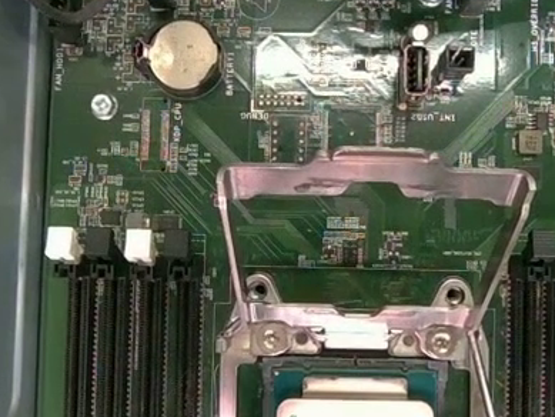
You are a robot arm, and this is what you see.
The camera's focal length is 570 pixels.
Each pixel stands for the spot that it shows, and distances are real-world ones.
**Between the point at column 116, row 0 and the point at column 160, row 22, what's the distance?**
0.015 m

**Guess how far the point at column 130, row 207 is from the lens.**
0.167 m

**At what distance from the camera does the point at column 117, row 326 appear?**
0.160 m

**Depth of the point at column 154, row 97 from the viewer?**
0.168 m

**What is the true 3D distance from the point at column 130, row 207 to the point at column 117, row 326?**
0.034 m

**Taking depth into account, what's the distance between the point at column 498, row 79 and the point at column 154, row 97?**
0.100 m

